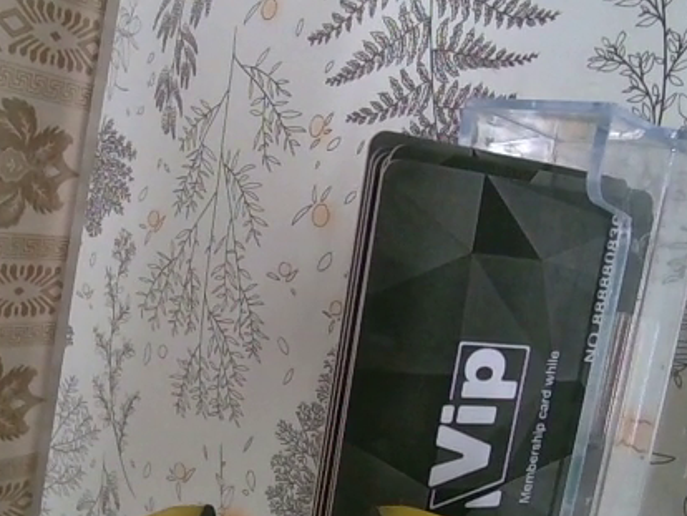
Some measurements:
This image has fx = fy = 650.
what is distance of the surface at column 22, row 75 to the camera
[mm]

Somewhere near 326 mm.

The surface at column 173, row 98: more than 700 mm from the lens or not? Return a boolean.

False

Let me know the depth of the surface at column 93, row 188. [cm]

32.9 cm or so.

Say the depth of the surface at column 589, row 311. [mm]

Roughly 119 mm from the viewpoint.

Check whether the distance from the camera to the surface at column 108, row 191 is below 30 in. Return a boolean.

True

